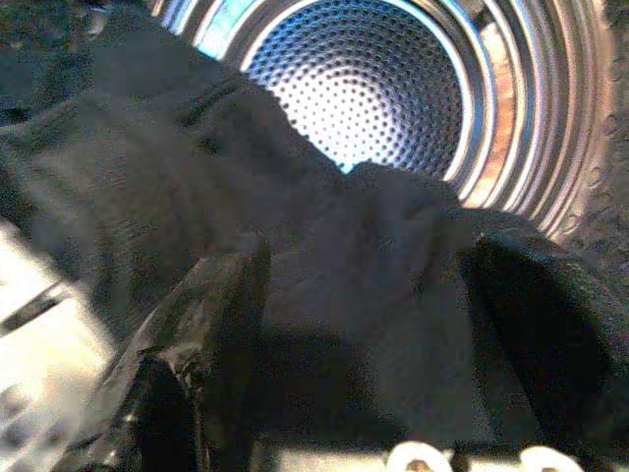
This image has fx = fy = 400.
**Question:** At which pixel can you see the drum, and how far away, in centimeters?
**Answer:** (363, 88), 53.2 cm

